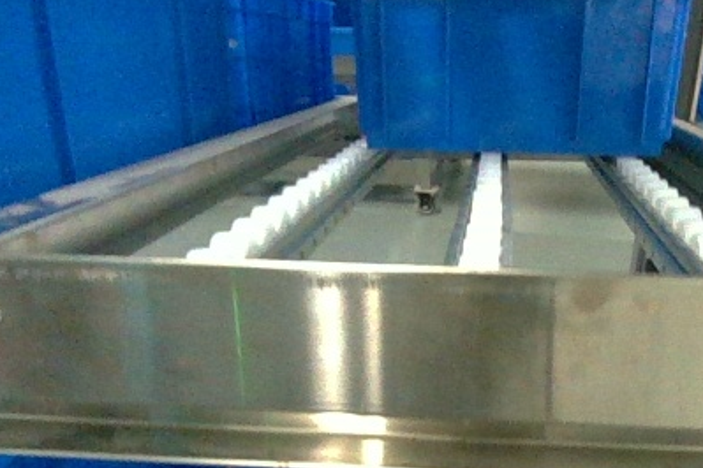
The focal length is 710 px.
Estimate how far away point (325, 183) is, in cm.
61.4
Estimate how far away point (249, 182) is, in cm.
65.9
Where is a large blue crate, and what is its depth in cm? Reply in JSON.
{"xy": [522, 30], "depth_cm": 69.8}
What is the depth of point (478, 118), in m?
0.739
